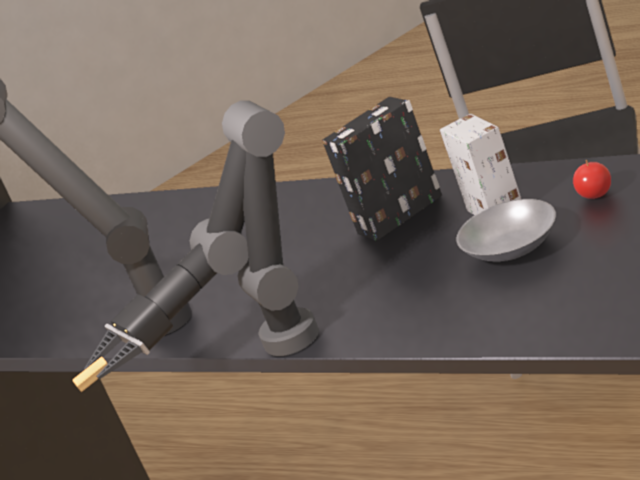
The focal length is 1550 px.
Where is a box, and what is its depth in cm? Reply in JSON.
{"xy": [382, 167], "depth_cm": 266.7}
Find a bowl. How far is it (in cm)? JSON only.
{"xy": [507, 230], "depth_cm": 255.7}
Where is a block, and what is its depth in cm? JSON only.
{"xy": [89, 374], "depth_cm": 234.9}
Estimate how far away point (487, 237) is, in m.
2.553
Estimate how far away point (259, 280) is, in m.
2.398
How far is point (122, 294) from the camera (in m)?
2.854
